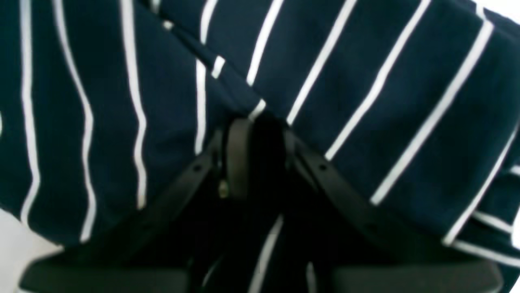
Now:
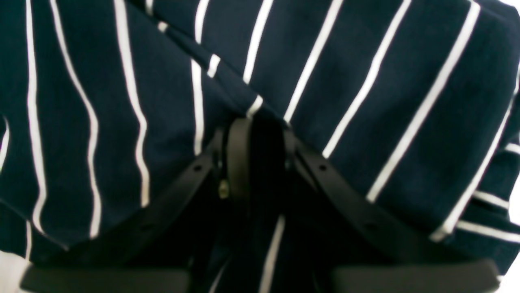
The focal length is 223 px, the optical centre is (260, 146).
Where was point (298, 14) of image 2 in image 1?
moved
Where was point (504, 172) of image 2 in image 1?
moved
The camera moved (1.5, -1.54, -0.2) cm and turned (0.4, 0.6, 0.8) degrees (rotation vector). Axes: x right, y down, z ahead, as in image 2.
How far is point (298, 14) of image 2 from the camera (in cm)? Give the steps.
Same point in image 1: it moved, so can't triangulate
Depth by eye ≈ 10.3 cm
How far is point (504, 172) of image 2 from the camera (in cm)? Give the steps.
Same point in image 1: it moved, so can't triangulate
Depth by eye ≈ 10.2 cm
